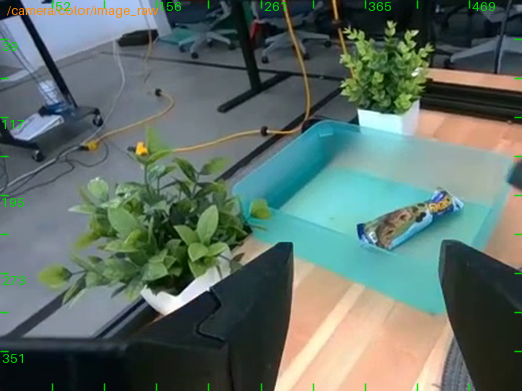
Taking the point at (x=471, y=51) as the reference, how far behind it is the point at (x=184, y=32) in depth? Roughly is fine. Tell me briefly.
Estimated 1.9 metres.

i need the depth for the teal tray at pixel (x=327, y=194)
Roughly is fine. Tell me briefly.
Roughly 0.5 metres.

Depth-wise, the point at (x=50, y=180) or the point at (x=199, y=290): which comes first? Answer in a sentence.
That would be the point at (x=199, y=290).

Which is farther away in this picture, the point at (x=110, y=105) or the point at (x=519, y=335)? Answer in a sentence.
That's the point at (x=110, y=105).

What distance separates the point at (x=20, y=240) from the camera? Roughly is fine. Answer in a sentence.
It's about 2.2 metres away.

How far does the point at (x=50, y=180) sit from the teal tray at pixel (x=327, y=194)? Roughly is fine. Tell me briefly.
roughly 2.6 metres

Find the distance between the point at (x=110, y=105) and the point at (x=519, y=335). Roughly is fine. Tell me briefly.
Looks like 3.9 metres.

